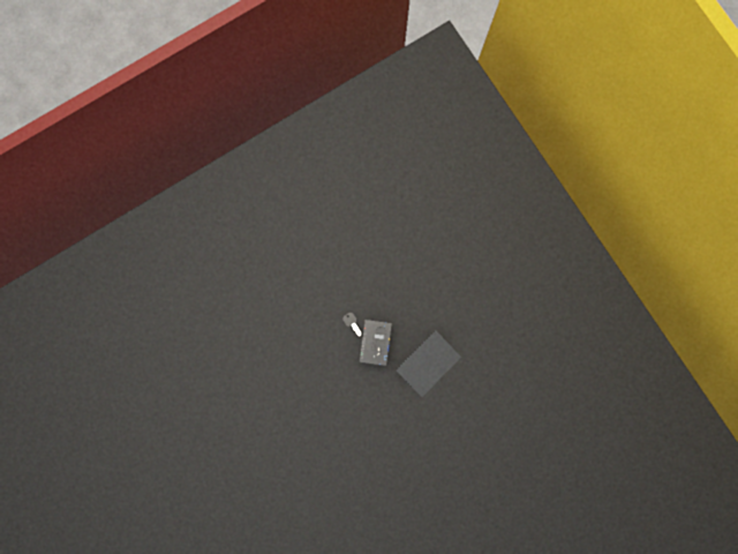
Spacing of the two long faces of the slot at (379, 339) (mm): 17mm
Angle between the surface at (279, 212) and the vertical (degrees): 90 deg
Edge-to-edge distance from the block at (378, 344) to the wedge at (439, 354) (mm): 16mm
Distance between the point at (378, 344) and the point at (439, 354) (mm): 96mm
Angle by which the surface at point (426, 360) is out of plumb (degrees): 71 deg
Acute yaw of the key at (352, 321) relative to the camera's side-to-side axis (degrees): 58 deg
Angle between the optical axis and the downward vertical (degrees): 7 deg
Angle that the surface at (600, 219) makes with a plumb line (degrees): 0 deg
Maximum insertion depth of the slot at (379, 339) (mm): 6mm
